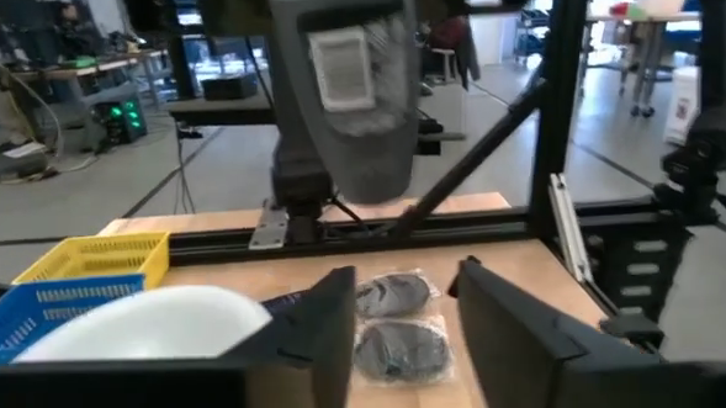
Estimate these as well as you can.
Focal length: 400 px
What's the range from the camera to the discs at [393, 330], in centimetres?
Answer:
Around 43.2 centimetres
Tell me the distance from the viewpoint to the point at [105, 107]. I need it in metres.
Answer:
Around 4.250 metres
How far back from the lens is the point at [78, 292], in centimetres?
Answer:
Around 47.9 centimetres
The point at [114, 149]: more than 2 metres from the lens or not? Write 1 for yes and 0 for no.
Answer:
1
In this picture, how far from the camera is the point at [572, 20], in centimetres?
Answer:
Around 46.9 centimetres
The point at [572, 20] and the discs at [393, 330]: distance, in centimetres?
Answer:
Around 41.9 centimetres
